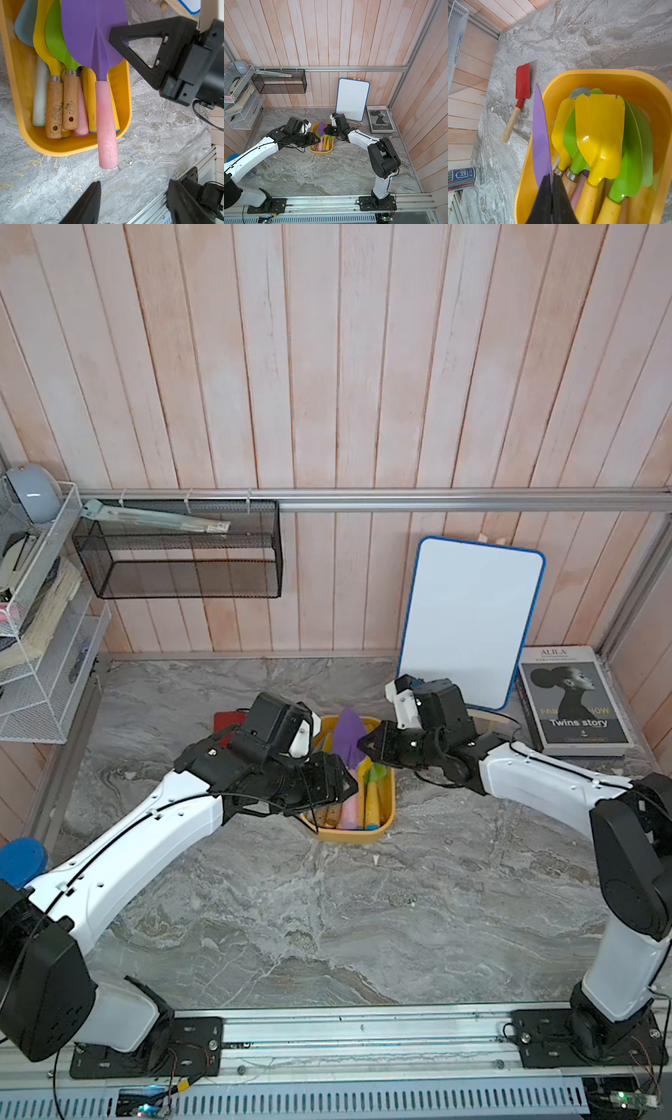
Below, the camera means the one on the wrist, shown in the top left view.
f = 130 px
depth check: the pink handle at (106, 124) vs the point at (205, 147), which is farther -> The point at (205, 147).
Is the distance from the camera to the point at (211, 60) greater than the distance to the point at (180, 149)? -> No.
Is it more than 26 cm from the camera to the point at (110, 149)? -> No.
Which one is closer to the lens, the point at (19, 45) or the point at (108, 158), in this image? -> The point at (108, 158).
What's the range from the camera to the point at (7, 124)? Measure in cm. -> 21.6 cm.
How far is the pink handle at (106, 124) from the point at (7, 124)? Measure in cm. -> 15.9 cm.
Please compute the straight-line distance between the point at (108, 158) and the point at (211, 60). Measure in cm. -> 13.8 cm.
